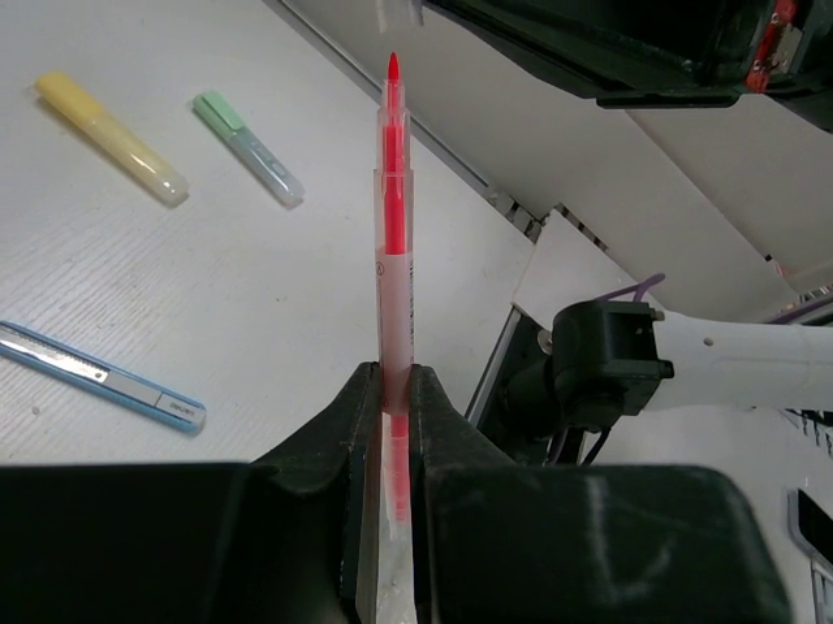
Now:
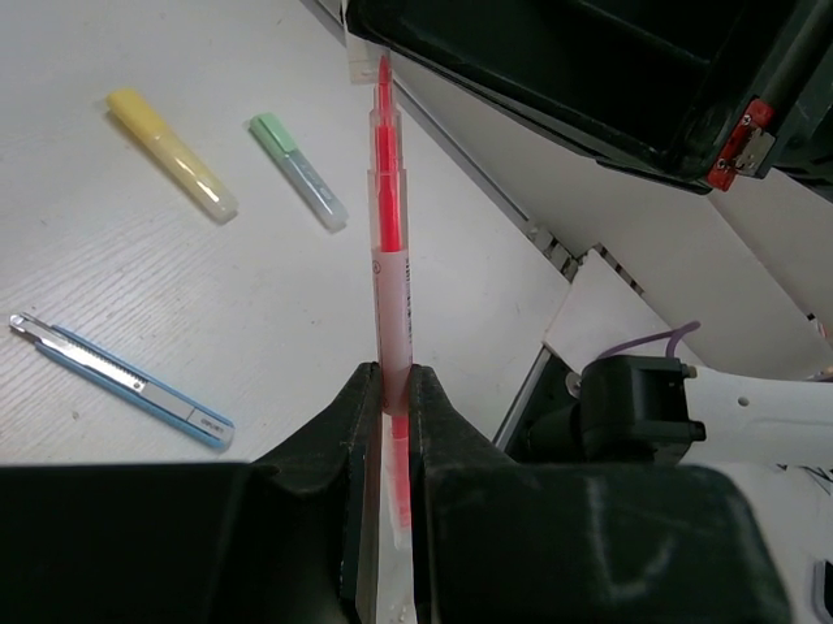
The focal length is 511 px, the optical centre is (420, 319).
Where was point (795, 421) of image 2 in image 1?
[757, 349]
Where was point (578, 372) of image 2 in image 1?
[549, 326]
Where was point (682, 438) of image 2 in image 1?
[652, 376]
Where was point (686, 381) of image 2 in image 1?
[655, 324]
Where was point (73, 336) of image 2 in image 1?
[25, 330]
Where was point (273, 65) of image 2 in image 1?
[212, 43]
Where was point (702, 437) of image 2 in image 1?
[670, 375]
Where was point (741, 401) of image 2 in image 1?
[706, 341]
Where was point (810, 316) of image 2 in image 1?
[767, 257]
